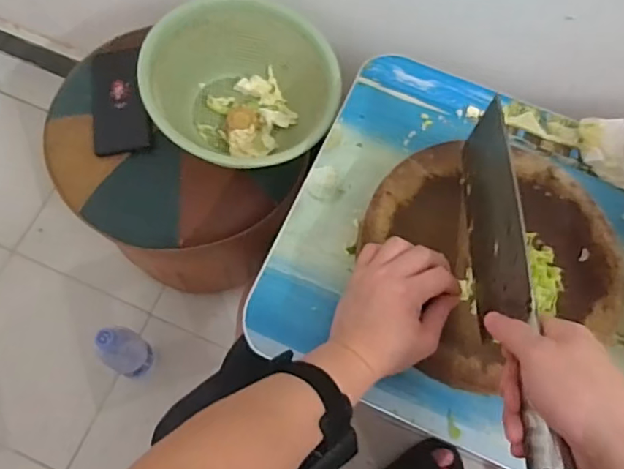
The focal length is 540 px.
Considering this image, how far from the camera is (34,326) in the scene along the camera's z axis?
0.965 meters

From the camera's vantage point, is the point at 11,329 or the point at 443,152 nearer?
the point at 443,152

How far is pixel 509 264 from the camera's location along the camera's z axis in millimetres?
428

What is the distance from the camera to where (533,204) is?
21.26 inches

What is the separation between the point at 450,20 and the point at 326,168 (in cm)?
23.7

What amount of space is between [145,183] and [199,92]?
14.2cm

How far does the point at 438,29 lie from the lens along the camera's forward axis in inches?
25.34

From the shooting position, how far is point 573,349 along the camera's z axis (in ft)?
1.122

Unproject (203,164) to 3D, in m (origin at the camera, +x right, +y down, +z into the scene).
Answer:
(-0.135, -0.087, 0.658)

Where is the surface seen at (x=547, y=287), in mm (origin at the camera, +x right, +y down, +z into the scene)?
(214, 48, 499)

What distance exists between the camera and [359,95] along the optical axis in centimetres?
62.1

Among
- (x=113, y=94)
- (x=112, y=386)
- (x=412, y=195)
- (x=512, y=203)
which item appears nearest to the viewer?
(x=512, y=203)

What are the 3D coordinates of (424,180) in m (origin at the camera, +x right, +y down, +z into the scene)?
(0.111, -0.055, 0.541)

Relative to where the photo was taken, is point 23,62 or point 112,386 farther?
point 23,62

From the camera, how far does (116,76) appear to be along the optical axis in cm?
71.3

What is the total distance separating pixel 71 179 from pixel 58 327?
16.04 inches

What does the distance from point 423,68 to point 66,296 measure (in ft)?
2.453

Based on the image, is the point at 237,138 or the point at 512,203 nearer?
the point at 512,203

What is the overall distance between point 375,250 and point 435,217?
8.1cm

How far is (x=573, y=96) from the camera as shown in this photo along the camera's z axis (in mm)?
652

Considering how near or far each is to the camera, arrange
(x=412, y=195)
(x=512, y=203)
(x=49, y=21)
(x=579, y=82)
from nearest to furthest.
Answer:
(x=512, y=203) → (x=412, y=195) → (x=579, y=82) → (x=49, y=21)

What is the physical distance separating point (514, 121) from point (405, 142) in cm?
13.4

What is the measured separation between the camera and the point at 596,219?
1.765 ft
